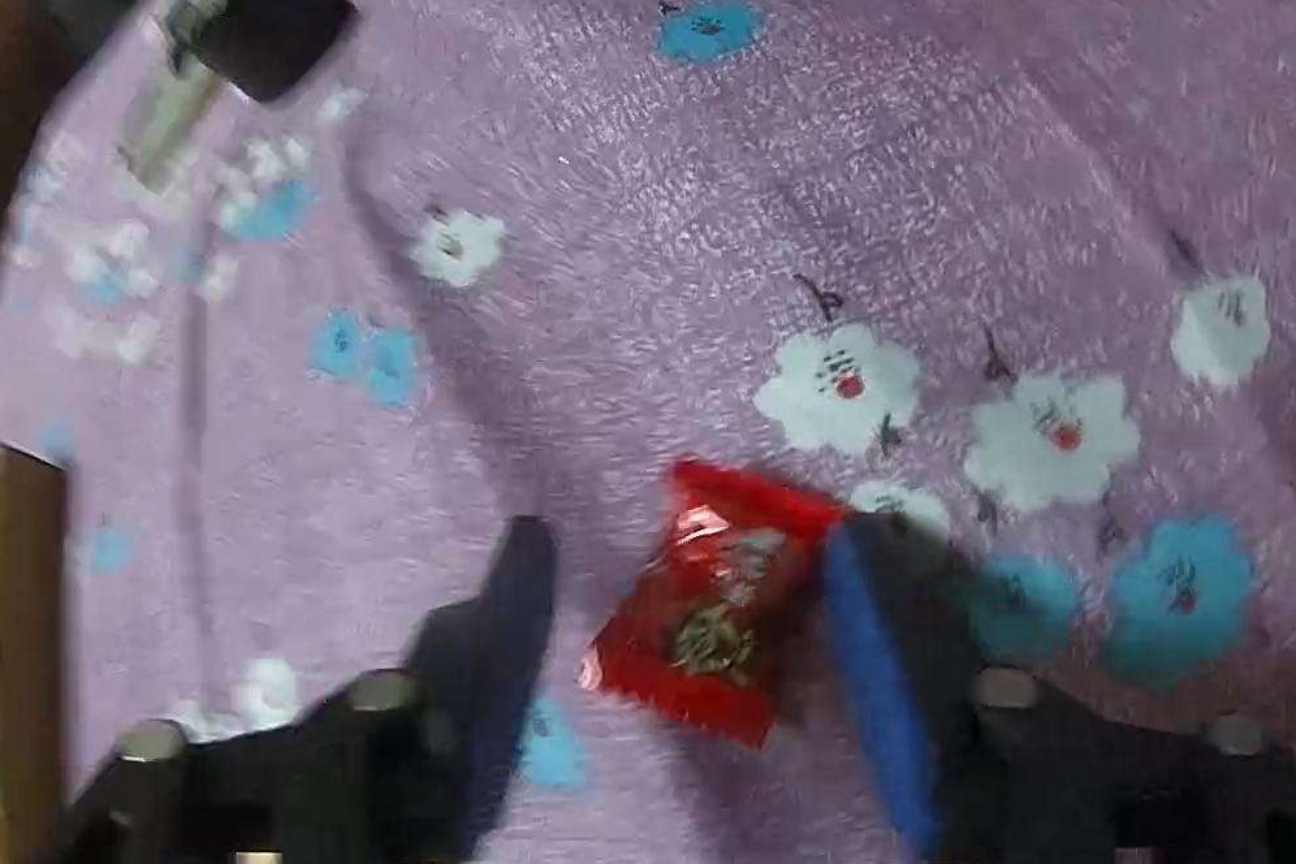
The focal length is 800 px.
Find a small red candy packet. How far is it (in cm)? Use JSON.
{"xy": [695, 640], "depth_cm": 11.8}
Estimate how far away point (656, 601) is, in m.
0.12
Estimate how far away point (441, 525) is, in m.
0.17
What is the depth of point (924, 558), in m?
0.12
